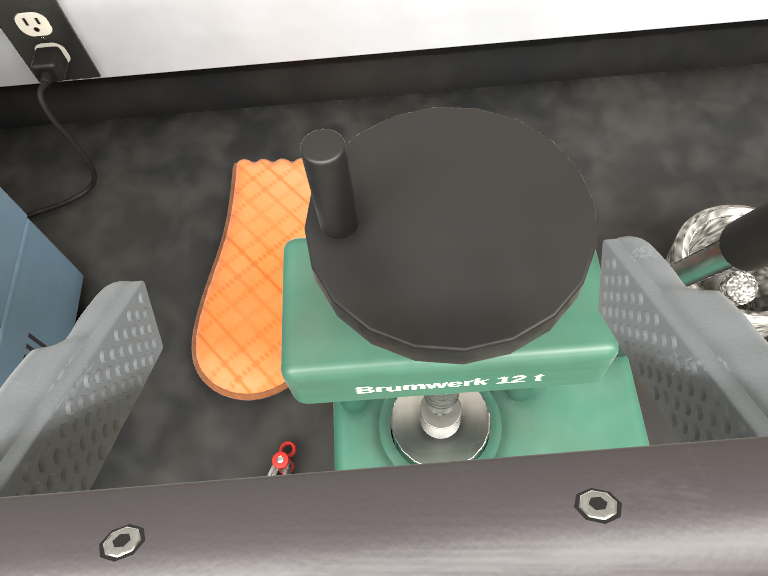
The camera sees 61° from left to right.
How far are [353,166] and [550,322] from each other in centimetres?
10.7

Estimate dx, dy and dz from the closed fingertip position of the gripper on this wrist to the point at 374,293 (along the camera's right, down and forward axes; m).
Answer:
(-0.001, 0.000, 0.092)

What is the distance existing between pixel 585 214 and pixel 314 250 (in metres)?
0.11

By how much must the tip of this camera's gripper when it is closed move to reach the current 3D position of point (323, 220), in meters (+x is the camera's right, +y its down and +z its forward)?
(-0.021, -0.028, 0.093)

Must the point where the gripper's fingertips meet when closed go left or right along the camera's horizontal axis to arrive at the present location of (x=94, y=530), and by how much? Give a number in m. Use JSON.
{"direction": "left", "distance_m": 0.029}

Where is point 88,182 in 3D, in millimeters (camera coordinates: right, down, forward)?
(-369, -132, 822)

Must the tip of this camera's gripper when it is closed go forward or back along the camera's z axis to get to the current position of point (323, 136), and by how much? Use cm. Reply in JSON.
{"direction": "forward", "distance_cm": 6.5}

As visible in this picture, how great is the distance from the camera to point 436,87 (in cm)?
84.8

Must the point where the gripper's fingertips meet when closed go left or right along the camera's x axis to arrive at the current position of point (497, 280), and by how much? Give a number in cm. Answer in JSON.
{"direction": "right", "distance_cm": 4.6}

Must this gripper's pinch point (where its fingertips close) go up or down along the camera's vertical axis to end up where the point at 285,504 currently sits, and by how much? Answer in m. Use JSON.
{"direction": "down", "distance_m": 0.022}

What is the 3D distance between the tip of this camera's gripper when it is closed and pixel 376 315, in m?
0.09

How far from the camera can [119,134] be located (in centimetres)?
85.6

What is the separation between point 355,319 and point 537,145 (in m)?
0.11

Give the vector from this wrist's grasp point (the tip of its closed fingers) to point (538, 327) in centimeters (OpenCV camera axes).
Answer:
(6.0, 1.3, 8.3)

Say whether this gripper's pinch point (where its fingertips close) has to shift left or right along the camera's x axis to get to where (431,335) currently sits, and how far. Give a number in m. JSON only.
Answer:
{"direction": "right", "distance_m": 0.020}

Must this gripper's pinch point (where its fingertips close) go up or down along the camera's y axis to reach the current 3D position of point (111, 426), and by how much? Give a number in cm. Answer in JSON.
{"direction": "down", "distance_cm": 2.7}

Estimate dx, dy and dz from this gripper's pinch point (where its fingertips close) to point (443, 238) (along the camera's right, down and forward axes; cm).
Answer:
(2.6, -2.2, 10.1)

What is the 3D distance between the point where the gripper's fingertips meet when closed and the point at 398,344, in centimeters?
8.7

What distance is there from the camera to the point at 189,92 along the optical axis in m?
0.83

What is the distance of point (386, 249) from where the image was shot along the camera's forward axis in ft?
0.87
